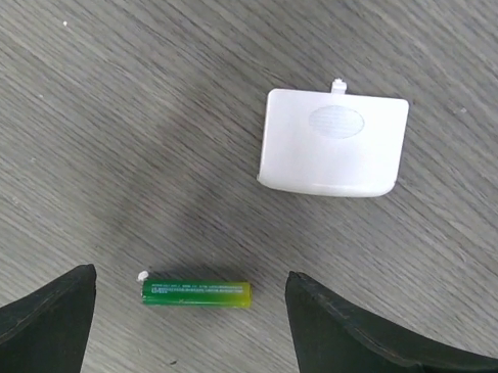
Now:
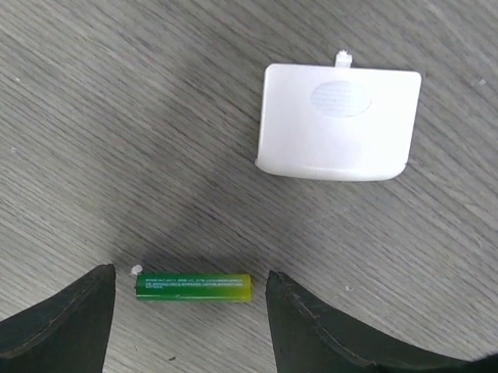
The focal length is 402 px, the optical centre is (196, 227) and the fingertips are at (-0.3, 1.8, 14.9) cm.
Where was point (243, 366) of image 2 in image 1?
[241, 371]
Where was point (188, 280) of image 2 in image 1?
[192, 286]
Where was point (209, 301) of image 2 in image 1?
[209, 307]
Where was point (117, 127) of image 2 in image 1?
[130, 141]
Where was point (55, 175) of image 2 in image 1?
[71, 184]
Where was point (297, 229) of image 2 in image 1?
[294, 241]
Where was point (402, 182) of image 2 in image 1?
[392, 199]
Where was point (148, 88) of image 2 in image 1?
[160, 107]
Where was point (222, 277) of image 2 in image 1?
[223, 284]
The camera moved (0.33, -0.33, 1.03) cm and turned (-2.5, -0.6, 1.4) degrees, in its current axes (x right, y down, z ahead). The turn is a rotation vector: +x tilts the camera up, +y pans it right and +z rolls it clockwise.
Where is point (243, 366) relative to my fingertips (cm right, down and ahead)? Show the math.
Same point in image 1: (241, 371)
Lens distortion: small
With the camera's turn undone = (241, 371) rotated by (2.5, 0.6, -1.4) degrees = (248, 350)
Disparity in y = 350 - 366 = -16 px
Pixels from centre = 350 - 227 = 123 px
Depth = (focal length * move down - pixels from centre * move ahead) / disparity = (402 * (-0.33) - 123 * 1.03) / (-16) = (-132.66 - 126.69) / (-16) = -259.35 / (-16) = 16.2 cm
Right of the camera = (x - centre x) * depth / focal length = (243 - 196) * 16.2 / 402 = 1.9 cm
Down from the camera = (y - centre y) * depth / focal length = (366 - 227) * 16.2 / 402 = 5.6 cm
Offset = (right, down, depth) - fingertips = (1.9, 5.6, 16.2) - (-0.3, 1.8, 14.9) = (2.2, 3.8, 1.3) cm
Would the fingertips close on that exact spot? no
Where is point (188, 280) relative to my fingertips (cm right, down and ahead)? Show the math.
Same point in image 1: (192, 286)
Lens distortion: small
With the camera's turn undone = (192, 286) rotated by (2.5, 0.6, -1.4) degrees = (197, 268)
Disparity in y = 268 - 280 = -12 px
Pixels from centre = 268 - 227 = 41 px
Depth = (focal length * move down - pixels from centre * move ahead) / disparity = (402 * (-0.33) - 41 * 1.03) / (-12) = (-132.66 - 42.23) / (-12) = -174.89 / (-12) = 14.6 cm
Right of the camera = (x - centre x) * depth / focal length = (188 - 196) * 14.6 / 402 = -0.3 cm
Down from the camera = (y - centre y) * depth / focal length = (280 - 227) * 14.6 / 402 = 1.9 cm
Offset = (right, down, depth) - fingertips = (-0.3, 1.9, 14.6) - (-0.3, 1.8, 14.9) = (0.0, 0.1, -0.3) cm
Would the fingertips close on that exact spot? yes
